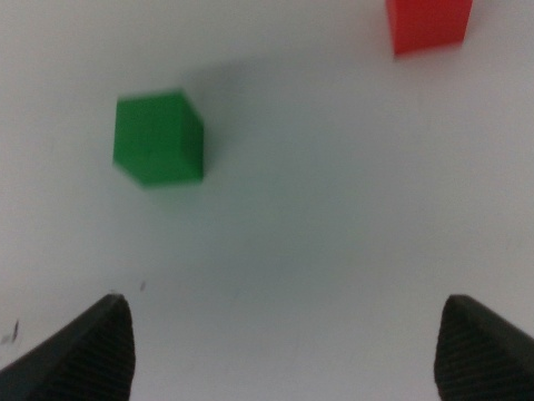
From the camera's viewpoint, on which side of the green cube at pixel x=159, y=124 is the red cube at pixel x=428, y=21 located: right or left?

Right

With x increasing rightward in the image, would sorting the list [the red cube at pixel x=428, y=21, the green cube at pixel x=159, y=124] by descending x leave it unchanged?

Yes

